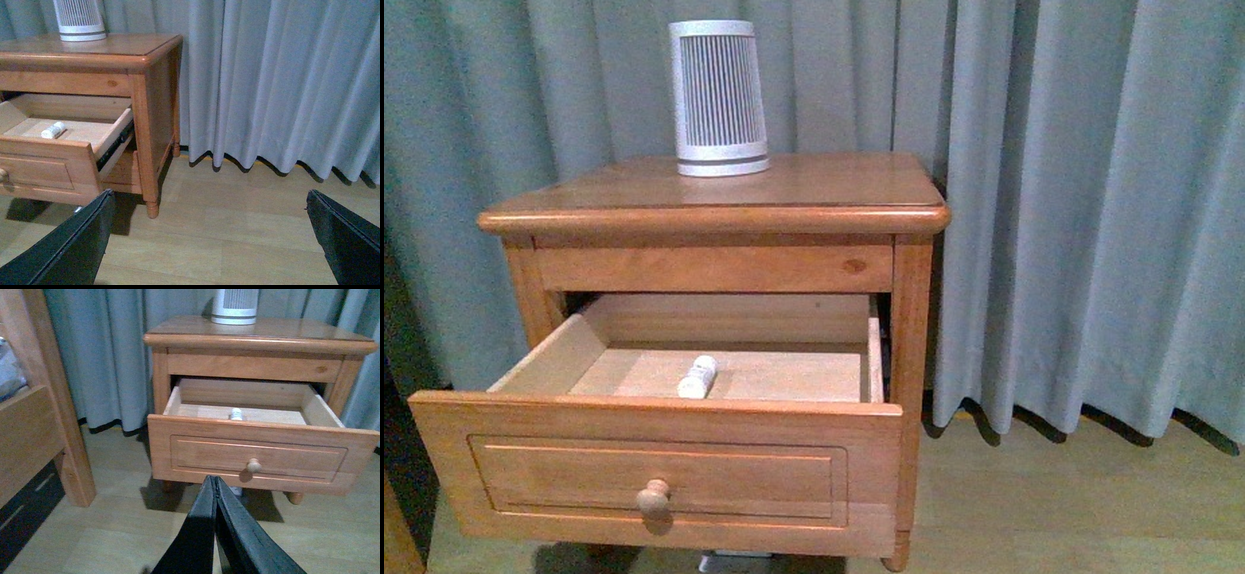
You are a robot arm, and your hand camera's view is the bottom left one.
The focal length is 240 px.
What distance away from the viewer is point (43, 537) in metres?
0.633

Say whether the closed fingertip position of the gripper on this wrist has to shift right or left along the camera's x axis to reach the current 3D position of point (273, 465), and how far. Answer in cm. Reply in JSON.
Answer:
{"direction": "right", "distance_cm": 13.7}

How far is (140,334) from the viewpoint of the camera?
0.852 metres

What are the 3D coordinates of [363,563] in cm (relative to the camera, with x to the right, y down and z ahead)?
(43.3, 31.9, 58.6)

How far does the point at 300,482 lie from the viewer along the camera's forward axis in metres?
0.425

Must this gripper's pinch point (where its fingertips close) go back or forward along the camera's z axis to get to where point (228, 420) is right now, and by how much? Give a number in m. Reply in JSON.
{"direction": "forward", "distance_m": 0.280}

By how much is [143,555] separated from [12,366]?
514 millimetres

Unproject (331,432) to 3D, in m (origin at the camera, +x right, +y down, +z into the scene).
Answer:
(0.221, -0.004, 0.367)

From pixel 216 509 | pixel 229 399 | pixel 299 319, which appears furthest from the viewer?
pixel 299 319

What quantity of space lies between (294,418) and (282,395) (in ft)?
0.209

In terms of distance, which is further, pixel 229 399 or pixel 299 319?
pixel 299 319

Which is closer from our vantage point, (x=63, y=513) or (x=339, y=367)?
(x=339, y=367)

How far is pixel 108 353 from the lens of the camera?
894 millimetres

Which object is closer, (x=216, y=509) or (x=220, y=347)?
(x=216, y=509)

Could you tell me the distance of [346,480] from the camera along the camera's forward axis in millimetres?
407

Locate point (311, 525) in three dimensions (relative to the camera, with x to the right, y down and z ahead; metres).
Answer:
(0.349, 0.260, 0.678)

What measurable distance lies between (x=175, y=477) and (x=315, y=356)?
37.7cm

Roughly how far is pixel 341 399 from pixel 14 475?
0.700m

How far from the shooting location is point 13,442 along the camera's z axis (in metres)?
0.443

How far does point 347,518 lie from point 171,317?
2.696ft

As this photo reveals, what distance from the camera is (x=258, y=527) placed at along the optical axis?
0.230 feet

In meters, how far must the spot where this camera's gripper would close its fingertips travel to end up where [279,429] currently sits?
0.304

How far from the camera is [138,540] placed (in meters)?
0.634

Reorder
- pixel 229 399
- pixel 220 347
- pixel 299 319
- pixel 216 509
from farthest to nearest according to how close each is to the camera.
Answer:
1. pixel 299 319
2. pixel 229 399
3. pixel 220 347
4. pixel 216 509

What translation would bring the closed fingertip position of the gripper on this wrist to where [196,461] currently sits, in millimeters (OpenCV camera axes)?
(3, 27, 327)

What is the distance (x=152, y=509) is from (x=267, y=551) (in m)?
0.700

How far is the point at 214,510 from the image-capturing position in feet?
0.252
